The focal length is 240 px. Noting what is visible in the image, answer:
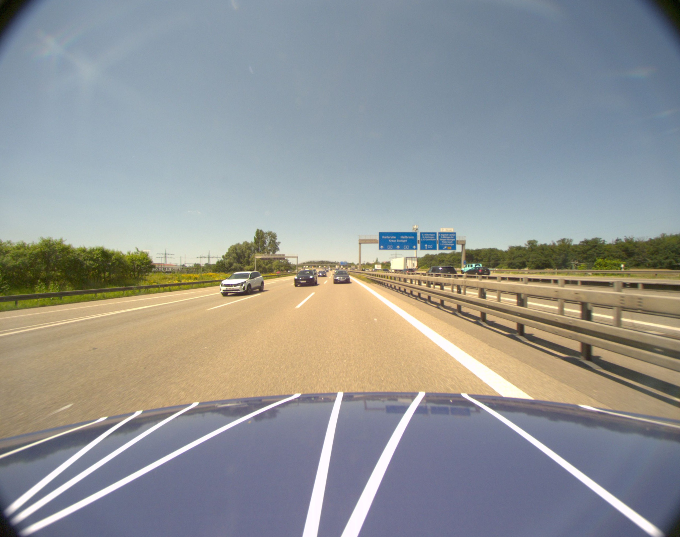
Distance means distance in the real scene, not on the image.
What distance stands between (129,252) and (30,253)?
37.2 feet

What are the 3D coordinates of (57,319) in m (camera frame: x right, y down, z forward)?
(-11.47, 2.07, 9.84)

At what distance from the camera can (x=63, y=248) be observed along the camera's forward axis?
19.1 m

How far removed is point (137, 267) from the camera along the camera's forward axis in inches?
1116

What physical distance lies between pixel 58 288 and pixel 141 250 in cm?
1084

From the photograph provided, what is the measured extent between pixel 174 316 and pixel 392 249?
50.2m

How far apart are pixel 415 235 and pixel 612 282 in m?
37.5

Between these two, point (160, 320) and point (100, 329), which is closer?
point (100, 329)

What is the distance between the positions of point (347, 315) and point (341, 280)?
1673 cm

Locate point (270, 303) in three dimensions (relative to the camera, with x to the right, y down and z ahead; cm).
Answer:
(-358, 181, 1248)

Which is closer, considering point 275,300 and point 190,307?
point 190,307

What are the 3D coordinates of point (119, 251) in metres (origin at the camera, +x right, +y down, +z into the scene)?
(-20.88, -1.57, 23.00)

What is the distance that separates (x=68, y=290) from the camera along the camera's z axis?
60.2 feet

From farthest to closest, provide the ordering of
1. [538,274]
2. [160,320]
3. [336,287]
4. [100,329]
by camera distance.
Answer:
1. [538,274]
2. [336,287]
3. [160,320]
4. [100,329]

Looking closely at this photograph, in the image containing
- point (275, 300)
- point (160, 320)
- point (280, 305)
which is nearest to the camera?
point (160, 320)

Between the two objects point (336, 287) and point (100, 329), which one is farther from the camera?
point (336, 287)

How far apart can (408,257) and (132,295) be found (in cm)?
4795

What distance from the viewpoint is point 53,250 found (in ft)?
62.0

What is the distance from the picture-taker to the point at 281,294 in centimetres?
1671

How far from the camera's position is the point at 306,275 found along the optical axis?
23817 mm

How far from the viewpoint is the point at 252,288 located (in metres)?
17.1

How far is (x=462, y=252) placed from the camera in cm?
5662

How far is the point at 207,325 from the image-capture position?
775 cm
